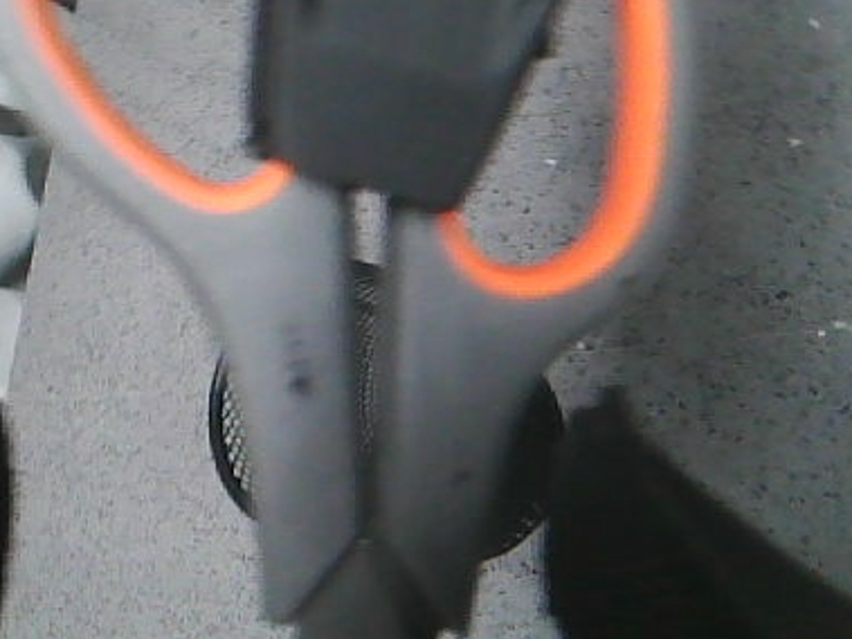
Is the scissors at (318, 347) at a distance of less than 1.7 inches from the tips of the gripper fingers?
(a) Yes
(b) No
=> (a)
